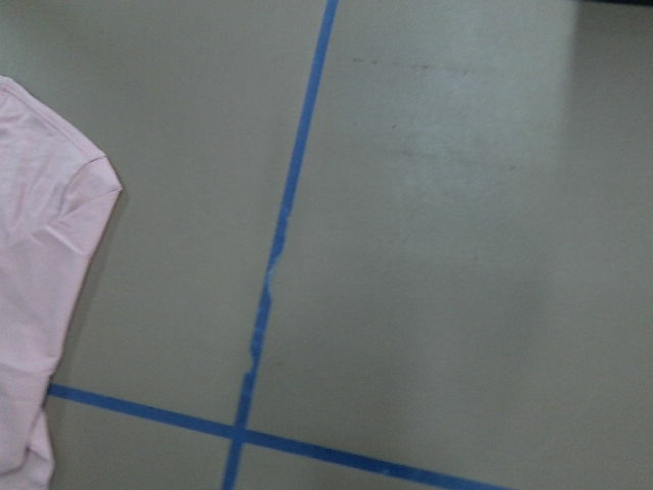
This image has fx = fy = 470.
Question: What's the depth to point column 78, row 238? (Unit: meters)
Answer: 0.408

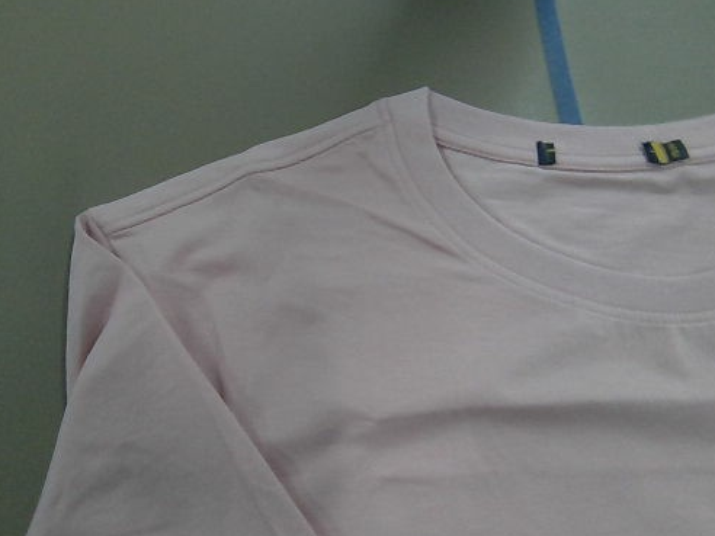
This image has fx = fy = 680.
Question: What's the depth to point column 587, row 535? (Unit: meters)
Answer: 0.231

